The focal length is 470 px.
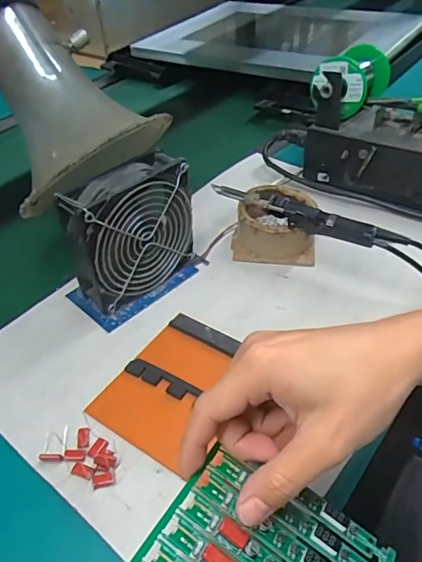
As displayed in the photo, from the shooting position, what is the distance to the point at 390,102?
54.8 cm

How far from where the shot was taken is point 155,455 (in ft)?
1.14

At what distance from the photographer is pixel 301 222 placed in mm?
468

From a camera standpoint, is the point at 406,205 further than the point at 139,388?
Yes

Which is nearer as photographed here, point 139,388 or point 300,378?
point 300,378

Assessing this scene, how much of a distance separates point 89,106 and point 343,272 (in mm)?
295

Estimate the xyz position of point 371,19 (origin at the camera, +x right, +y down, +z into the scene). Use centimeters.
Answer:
(31.8, -51.6, 96.7)

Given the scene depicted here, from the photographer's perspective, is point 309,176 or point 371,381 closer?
point 371,381

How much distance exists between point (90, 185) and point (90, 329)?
0.13 meters

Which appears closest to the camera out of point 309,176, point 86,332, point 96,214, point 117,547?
point 117,547

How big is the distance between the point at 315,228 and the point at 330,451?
269 mm

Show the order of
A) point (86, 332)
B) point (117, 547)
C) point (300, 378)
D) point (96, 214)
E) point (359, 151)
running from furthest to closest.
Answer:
point (359, 151) → point (86, 332) → point (96, 214) → point (117, 547) → point (300, 378)

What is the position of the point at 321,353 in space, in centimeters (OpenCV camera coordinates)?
(5.9, 3.9, 25.0)

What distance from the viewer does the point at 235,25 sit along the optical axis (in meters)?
1.06

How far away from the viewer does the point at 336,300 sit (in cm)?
46.0

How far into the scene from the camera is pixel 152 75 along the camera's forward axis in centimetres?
90.7

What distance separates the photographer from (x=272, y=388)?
24.6 cm

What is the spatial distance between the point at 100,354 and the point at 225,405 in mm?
197

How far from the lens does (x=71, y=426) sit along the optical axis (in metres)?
0.36

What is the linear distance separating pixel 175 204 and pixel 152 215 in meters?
0.03

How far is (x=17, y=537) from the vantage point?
1.012 feet

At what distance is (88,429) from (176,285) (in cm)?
17.8

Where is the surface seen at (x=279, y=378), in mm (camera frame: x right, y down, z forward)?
(36, 51, 244)
